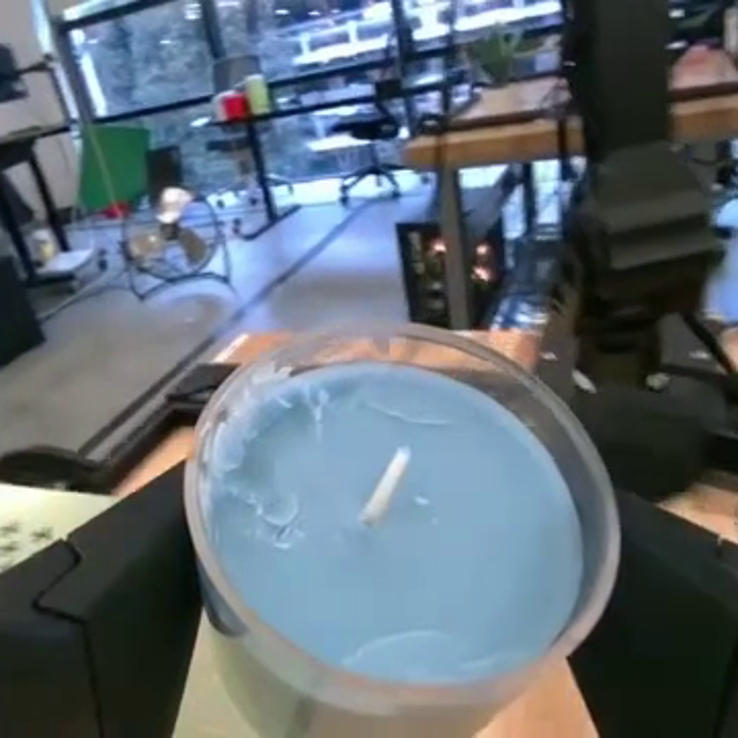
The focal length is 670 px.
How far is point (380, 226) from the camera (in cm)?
440.7
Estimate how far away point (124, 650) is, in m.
0.068
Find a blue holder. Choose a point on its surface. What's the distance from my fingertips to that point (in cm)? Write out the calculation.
Where the fingertips would meet: at (373, 491), depth ≈ 11.0 cm
Blue holder: at (400, 521), depth ≈ 8.4 cm
Forward = object depth - fingertip depth = 8.4 - 11.0 = -2.6 cm
Right of the fingertips ≈ 0.1 cm
Down from the fingertips ≈ -0.1 cm
Distance = sqrt(forward^2 + right^2 + down^2) = sqrt((-2.6)^2 + 0.1^2 + (-0.1)^2) = 2.6 cm
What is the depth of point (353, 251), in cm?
411.2
